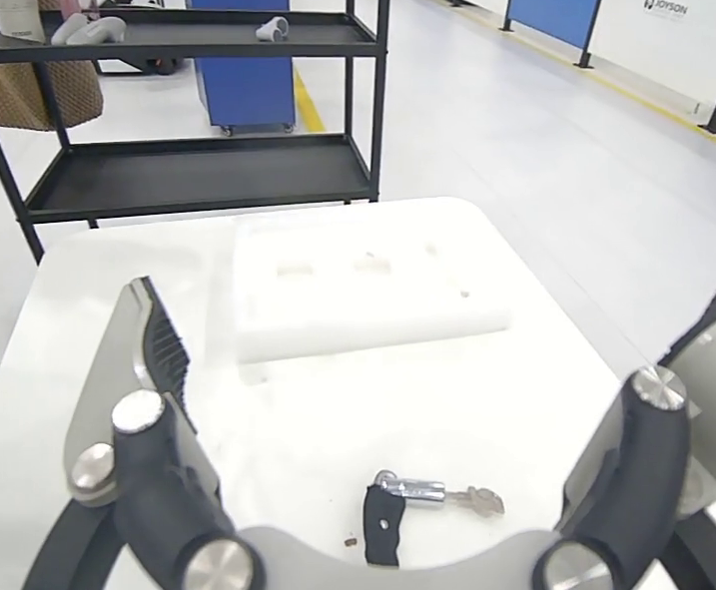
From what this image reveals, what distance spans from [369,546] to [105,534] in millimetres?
315

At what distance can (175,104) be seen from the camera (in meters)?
2.542

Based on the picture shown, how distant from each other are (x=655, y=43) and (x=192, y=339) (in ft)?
12.777

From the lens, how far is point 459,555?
0.365 metres

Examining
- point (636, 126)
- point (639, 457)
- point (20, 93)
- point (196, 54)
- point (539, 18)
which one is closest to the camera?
point (639, 457)

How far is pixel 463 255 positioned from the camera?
583mm

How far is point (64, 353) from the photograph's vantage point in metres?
0.491

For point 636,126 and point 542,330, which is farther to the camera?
point 636,126

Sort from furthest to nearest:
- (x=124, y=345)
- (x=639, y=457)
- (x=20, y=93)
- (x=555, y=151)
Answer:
(x=555, y=151) → (x=20, y=93) → (x=124, y=345) → (x=639, y=457)

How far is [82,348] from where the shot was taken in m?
0.498

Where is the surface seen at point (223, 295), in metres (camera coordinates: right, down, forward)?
(-0.156, 0.000, 0.564)

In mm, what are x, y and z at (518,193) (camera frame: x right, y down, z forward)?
(682, -443, 2023)

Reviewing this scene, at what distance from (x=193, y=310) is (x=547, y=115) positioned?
9.383 feet

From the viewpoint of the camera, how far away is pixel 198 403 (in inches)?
18.10

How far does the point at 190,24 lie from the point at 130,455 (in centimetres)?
122.1

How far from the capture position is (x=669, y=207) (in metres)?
2.020

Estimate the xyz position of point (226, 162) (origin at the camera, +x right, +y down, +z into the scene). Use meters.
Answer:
(-0.339, -0.331, 1.216)

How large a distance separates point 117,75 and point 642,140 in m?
3.132

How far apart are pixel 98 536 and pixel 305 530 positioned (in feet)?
1.085

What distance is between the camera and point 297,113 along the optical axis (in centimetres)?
235.7

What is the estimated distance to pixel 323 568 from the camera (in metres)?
0.065

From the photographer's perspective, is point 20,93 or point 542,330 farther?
point 20,93

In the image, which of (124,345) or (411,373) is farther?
(411,373)
